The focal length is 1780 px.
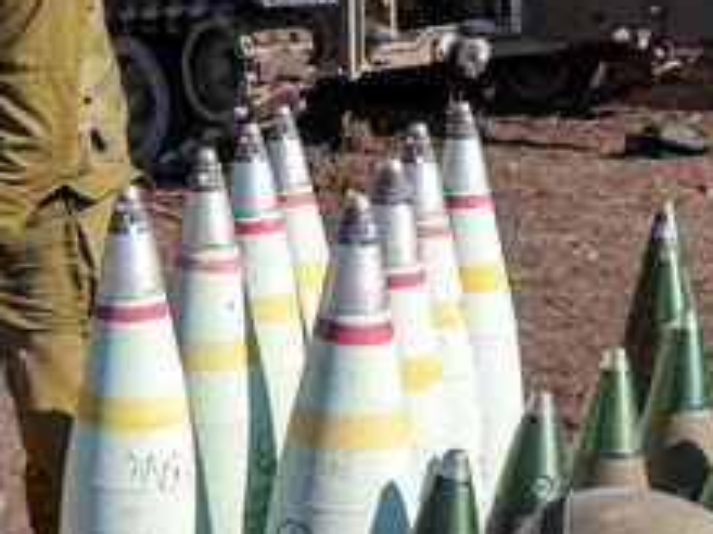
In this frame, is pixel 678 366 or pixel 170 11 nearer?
pixel 678 366

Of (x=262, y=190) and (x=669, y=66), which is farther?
(x=669, y=66)

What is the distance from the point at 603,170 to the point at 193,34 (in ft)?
6.95

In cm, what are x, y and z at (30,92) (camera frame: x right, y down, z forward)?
(-54, -29, 290)

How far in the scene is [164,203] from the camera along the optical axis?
7950mm

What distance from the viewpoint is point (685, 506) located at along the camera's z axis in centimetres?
169

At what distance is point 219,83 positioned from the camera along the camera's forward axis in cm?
830

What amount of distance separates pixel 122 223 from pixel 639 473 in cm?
68

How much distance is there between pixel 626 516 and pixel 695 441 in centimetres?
60

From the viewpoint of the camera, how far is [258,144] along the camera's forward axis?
249 centimetres

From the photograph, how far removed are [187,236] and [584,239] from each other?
5.10 meters

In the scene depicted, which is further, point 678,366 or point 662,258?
point 662,258

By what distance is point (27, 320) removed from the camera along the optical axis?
10.3 ft

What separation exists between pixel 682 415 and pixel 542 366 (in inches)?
129

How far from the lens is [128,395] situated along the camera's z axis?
209 cm

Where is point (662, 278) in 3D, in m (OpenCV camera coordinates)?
(0.45, 0.02, 2.66)

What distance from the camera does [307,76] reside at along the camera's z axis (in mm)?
8171

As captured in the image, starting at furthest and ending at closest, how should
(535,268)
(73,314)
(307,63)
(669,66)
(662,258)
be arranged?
(669,66) → (307,63) → (535,268) → (73,314) → (662,258)

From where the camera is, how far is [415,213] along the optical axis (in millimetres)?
2399

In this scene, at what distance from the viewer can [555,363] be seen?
5.52 metres

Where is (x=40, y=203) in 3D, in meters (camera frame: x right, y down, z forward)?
(-0.55, -0.11, 3.07)

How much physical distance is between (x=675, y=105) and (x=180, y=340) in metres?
9.05

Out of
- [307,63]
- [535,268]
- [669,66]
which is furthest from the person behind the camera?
[669,66]
